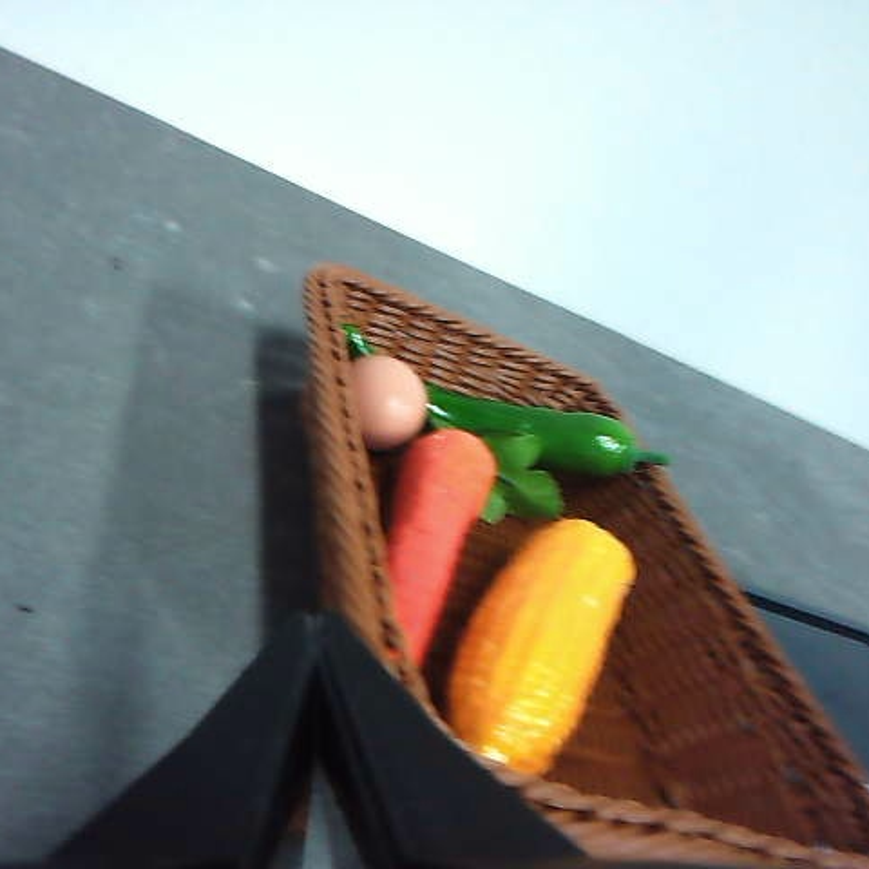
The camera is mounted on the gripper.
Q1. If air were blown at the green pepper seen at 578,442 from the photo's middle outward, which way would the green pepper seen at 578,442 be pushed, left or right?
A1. right

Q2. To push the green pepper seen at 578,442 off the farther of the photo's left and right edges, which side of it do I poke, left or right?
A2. right

